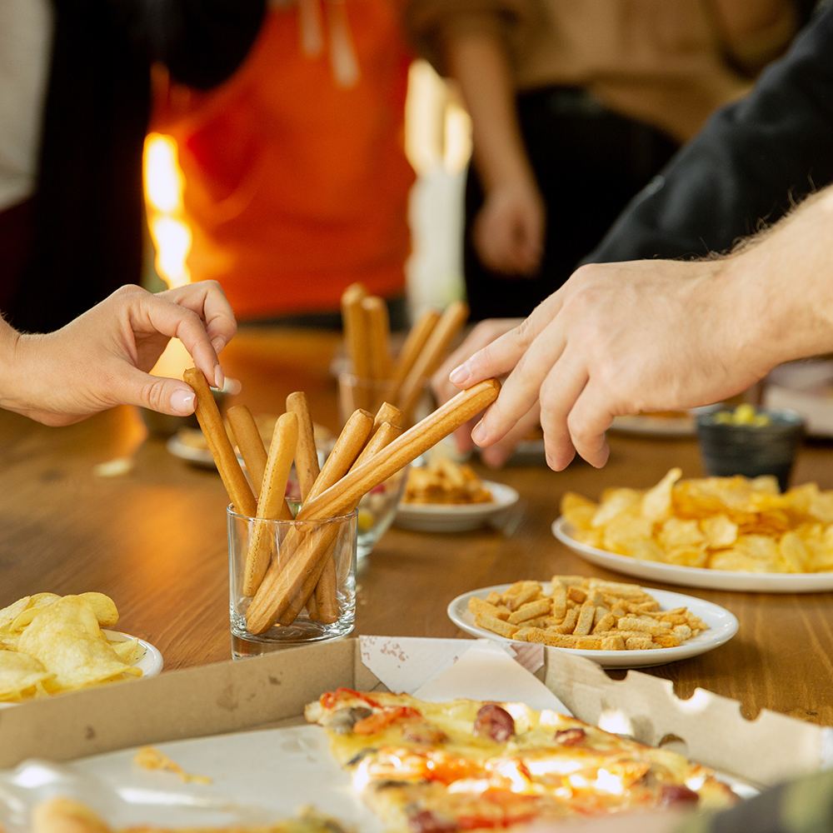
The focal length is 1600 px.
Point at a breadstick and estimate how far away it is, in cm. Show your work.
Pixel: (353, 491)
Endpoints: (246, 621), (488, 379)
Size in pixels = √((488 - 246)² + (621 - 379)²) = 342 px
Physical size ≈ 19.8 cm
Depth = focal length × physical size / size in pixels = 1600 × 19.8 / 342 = 92.6 cm
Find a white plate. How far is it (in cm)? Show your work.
Pixel: (623, 659)
Endpoints: (451, 619), (733, 634)
Size in pixels = √((733 - 451)² + (634 - 619)²) = 282 px
Physical size ≈ 17.6 cm
Depth = focal length × physical size / size in pixels = 1600 × 17.6 / 282 = 99.9 cm
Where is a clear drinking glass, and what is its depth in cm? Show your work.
Pixel: (296, 546)
Endpoints: (234, 656), (354, 511)
Size in pixels = √((354 - 234)² + (656 - 511)²) = 188 px
Physical size ≈ 10.9 cm
Depth = focal length × physical size / size in pixels = 1600 × 10.9 / 188 = 92.8 cm
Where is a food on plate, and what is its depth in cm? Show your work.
Pixel: (585, 616)
Endpoints: (468, 606), (706, 625)
Size in pixels = √((706 - 468)² + (625 - 606)²) = 239 px
Physical size ≈ 15.0 cm
Depth = focal length × physical size / size in pixels = 1600 × 15.0 / 239 = 100.4 cm
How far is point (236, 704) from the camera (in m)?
0.842
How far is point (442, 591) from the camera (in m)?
1.130
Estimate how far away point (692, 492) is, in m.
1.230
